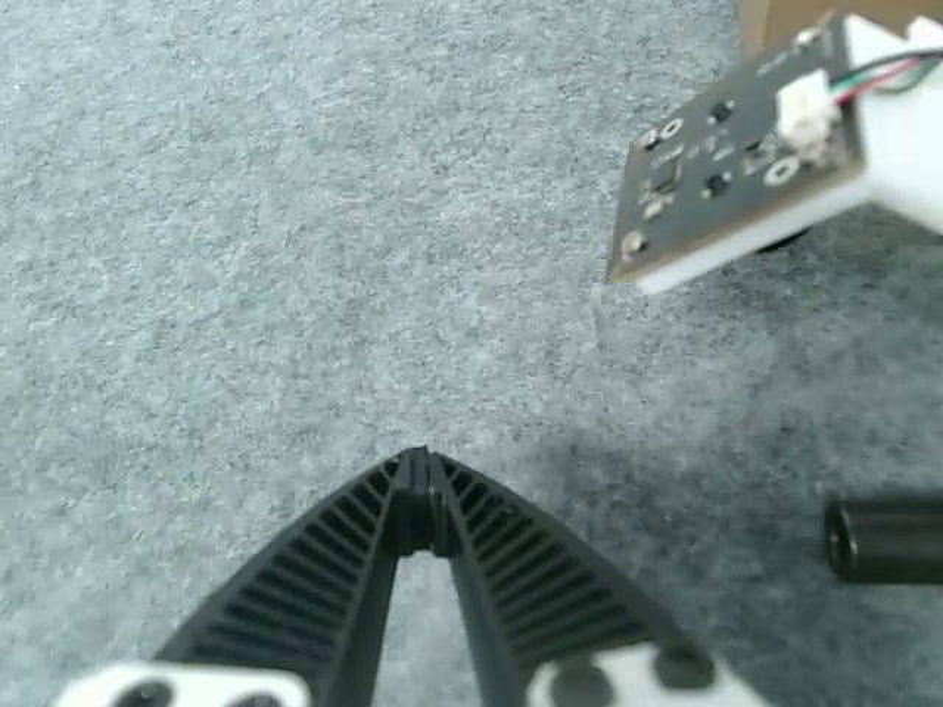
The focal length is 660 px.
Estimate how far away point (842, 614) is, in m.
0.149
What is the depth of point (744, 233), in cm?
12.3
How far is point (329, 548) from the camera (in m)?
0.103
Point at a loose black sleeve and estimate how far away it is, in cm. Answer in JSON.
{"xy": [884, 541], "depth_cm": 13.9}
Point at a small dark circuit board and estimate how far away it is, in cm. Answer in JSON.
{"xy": [737, 148], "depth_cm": 13.1}
